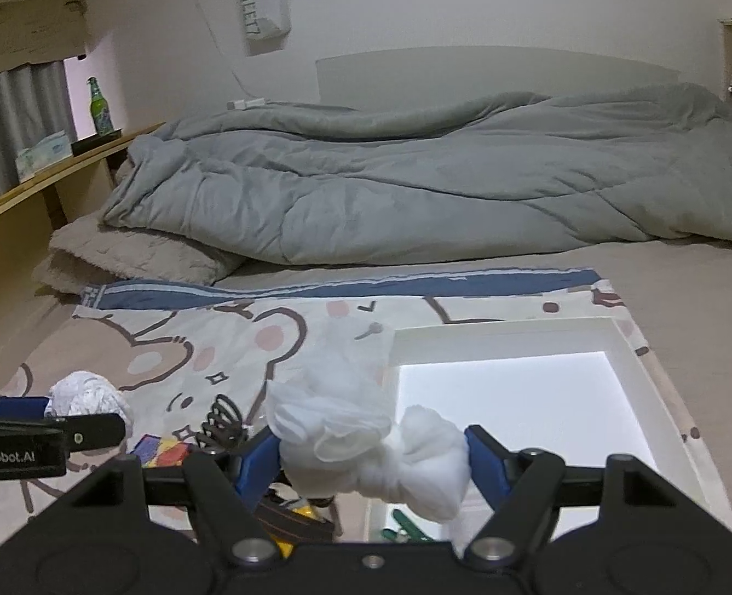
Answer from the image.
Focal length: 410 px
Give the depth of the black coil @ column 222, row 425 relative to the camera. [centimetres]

37.6cm.

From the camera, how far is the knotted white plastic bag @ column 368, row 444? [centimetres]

11.7cm.

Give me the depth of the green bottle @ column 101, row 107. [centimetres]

106.4cm.

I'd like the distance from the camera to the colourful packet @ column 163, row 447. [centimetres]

39.6cm.

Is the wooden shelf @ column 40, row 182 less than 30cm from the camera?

No.

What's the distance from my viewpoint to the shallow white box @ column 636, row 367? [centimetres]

35.6cm.

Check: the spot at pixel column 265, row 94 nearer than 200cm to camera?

Yes.

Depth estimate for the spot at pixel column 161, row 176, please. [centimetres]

72.1cm.

